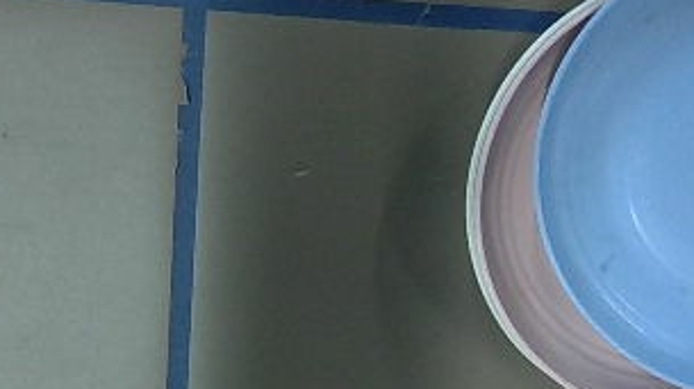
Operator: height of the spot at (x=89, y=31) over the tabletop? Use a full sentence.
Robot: The spot at (x=89, y=31) is 0.0 inches above the tabletop.
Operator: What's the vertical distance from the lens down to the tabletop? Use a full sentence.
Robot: The lens's height over the tabletop is 18.8 inches.
